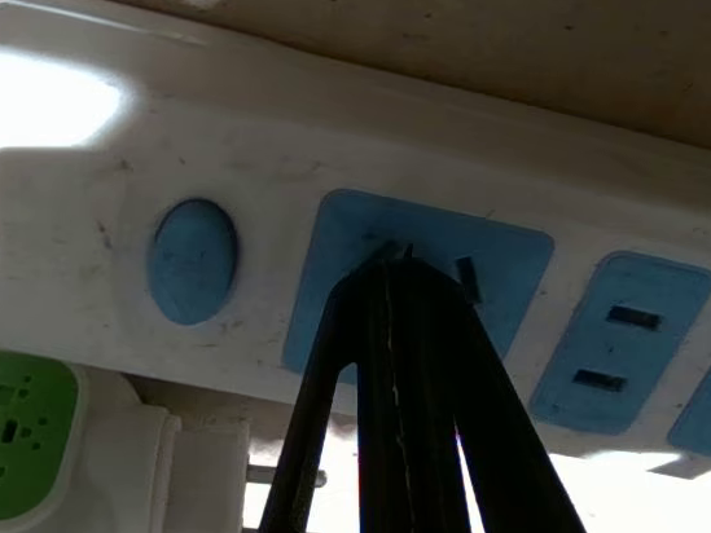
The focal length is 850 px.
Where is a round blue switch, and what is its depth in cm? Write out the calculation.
Position in the image: (191, 254)
Opposite edges: (148, 261), (236, 261)
Size in the image = 236 - 148 = 88 px
Real size ~ 1.3 cm
Distance = focal length * real size / size in the image = 850 * 1.3 / 88 = 12.6 cm
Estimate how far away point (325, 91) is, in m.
0.121
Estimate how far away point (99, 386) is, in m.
0.147
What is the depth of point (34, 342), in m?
0.137
